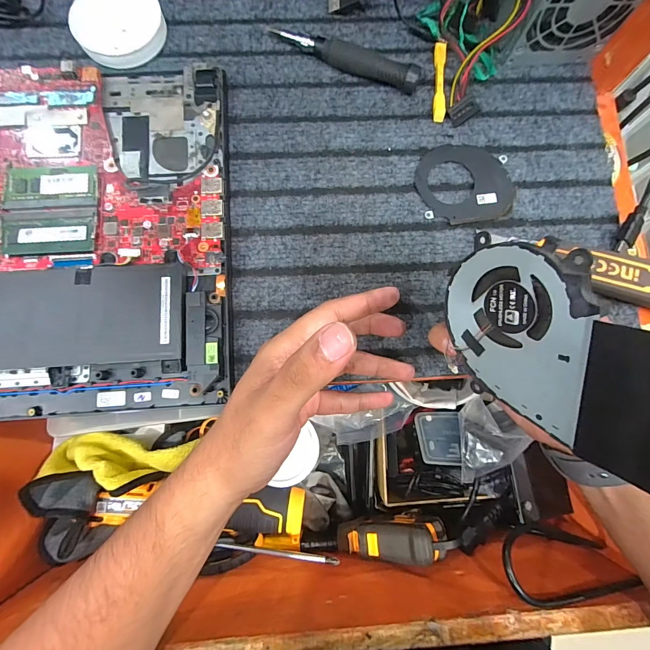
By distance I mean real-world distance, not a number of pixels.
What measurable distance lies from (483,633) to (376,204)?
0.340 metres

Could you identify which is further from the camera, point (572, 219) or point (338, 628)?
point (572, 219)

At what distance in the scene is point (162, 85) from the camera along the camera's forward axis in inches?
12.04

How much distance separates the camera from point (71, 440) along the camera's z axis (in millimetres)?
372

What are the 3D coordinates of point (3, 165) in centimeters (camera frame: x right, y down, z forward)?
(-25.7, -12.8, 28.1)

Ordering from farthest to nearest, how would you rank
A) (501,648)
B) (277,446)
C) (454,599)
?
(454,599), (501,648), (277,446)

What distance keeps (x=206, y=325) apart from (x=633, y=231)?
0.351m

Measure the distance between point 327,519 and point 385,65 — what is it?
1.464 ft

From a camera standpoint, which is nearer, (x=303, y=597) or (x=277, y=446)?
(x=277, y=446)

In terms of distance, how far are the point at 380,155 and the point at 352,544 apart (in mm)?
366

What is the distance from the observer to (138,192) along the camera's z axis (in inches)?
10.89

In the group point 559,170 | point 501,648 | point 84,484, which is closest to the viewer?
point 501,648

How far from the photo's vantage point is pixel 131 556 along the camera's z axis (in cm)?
19.2

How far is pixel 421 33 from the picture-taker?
321 mm

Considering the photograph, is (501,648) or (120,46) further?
(120,46)

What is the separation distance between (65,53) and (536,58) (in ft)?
1.419

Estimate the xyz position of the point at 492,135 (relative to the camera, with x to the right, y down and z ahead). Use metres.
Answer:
(0.149, -0.170, 0.314)

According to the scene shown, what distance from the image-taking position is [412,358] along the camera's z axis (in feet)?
0.920

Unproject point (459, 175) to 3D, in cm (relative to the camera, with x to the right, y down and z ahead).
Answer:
(11.8, -13.1, 30.7)

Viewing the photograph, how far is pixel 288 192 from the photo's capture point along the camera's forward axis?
30.2cm

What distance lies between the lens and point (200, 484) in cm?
18.8

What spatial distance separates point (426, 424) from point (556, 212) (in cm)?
23.5

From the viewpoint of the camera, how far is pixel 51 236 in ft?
0.880
